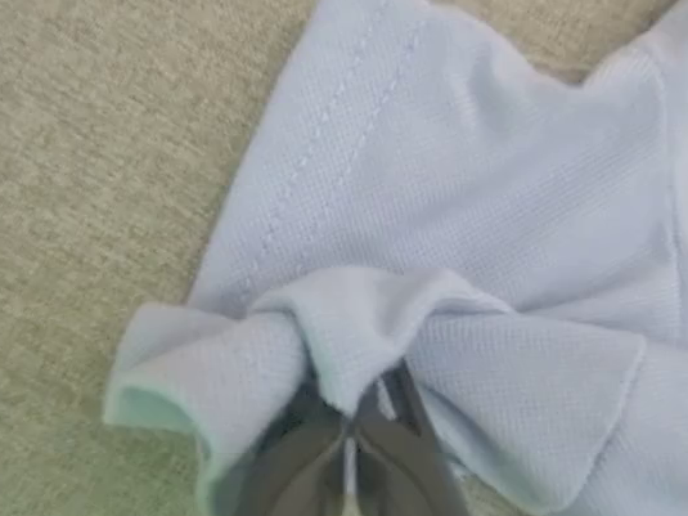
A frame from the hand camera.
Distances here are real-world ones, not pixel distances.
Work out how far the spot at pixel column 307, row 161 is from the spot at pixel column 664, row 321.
0.082 m

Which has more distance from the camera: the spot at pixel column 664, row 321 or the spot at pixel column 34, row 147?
The spot at pixel column 664, row 321

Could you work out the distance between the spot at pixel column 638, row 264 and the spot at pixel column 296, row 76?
0.080 m

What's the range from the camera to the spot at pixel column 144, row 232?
0.109 m

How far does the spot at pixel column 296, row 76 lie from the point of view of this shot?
0.118 m

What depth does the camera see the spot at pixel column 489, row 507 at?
0.118 m

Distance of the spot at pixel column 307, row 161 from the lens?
0.118 m

